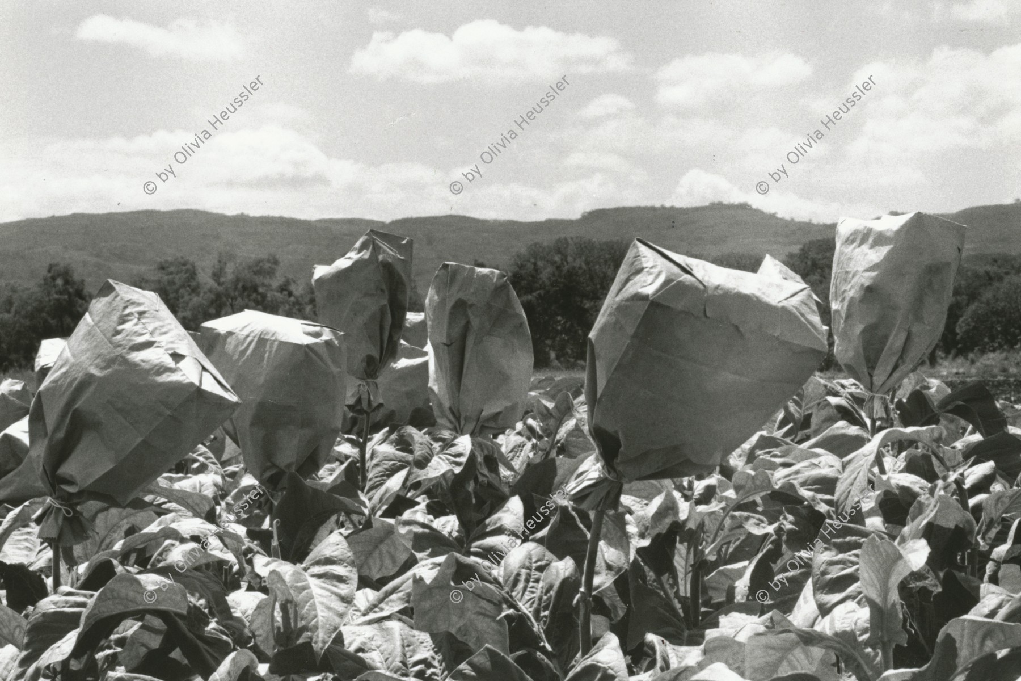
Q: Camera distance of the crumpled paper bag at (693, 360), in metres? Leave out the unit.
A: 2.35
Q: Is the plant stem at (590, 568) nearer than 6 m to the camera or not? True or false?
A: True.
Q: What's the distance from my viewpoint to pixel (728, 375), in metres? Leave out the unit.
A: 2.36
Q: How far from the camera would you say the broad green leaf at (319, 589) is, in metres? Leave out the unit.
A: 2.50
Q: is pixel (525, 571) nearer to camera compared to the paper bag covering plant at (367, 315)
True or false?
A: True.
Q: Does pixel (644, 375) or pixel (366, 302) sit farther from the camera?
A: pixel (366, 302)
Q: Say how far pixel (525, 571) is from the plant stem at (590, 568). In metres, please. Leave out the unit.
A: 0.18
